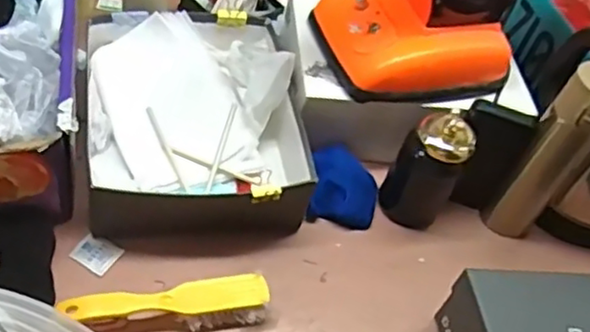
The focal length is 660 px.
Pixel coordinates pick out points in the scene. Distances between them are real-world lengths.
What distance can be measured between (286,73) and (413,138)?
0.17 meters

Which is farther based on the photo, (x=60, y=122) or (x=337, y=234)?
(x=337, y=234)

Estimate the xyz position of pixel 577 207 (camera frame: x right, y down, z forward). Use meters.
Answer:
(0.347, 0.053, 0.891)

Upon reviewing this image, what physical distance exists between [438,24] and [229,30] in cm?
27.8

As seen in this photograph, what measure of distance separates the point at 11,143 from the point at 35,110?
0.188 ft

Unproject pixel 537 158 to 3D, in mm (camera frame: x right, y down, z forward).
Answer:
(274, -8, 816)

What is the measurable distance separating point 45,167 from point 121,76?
0.23 m

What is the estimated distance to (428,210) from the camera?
2.783 feet

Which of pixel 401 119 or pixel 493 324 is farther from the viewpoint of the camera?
pixel 401 119

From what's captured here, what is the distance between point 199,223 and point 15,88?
0.25 metres

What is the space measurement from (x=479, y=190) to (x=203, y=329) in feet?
1.33

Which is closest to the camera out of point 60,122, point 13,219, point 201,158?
point 60,122

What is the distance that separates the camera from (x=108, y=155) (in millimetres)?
816

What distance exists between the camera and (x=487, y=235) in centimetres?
89.2

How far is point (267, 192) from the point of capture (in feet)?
2.37

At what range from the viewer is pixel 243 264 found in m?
0.77

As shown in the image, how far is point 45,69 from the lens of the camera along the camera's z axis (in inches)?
28.32

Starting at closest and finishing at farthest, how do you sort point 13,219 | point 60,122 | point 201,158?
point 60,122 → point 13,219 → point 201,158

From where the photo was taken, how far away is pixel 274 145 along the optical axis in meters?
0.90

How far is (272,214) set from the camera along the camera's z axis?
750mm

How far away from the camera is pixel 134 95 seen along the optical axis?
34.35 inches

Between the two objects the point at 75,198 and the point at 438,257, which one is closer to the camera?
the point at 75,198

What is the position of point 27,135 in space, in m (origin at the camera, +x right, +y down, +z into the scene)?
(-0.282, -0.033, 0.668)
